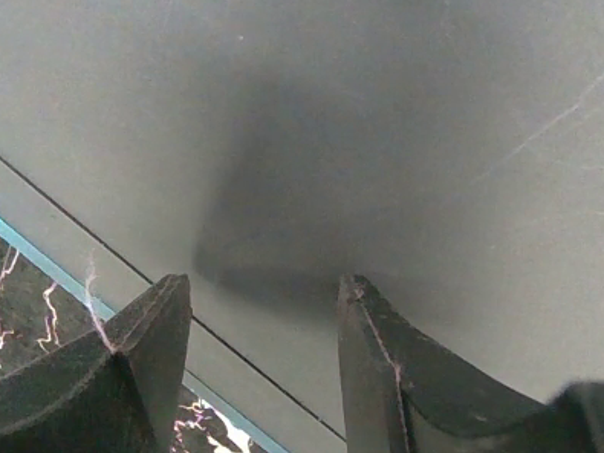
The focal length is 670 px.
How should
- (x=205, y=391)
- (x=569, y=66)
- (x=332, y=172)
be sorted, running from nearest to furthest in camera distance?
(x=569, y=66) < (x=332, y=172) < (x=205, y=391)

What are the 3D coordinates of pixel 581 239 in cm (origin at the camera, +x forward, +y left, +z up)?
(13.5, -5.7, -0.3)

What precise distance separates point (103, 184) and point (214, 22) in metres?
0.05

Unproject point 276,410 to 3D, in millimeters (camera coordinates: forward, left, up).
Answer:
(174, 7, -48)

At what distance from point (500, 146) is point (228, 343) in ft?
0.27

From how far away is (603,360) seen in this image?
0.477 ft

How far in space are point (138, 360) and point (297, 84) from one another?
6.5cm

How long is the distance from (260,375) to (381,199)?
0.06 metres

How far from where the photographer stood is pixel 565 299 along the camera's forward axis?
142mm

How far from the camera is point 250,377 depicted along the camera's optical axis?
0.562 feet

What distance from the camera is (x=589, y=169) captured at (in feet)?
0.42

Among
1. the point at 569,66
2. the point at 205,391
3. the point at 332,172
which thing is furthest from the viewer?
the point at 205,391

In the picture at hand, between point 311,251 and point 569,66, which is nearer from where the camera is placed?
point 569,66

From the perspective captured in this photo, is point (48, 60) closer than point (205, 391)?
Yes

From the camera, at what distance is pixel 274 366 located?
0.17 meters

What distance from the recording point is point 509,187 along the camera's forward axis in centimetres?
13.4

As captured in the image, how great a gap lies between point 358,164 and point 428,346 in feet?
0.17

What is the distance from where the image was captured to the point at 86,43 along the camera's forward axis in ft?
0.47

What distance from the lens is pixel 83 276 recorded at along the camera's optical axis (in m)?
0.17

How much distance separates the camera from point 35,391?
3.21 inches

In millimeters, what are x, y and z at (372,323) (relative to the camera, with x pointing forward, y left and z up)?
(109, -11, -16)

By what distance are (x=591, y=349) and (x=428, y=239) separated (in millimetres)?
43

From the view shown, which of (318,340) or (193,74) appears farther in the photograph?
(318,340)
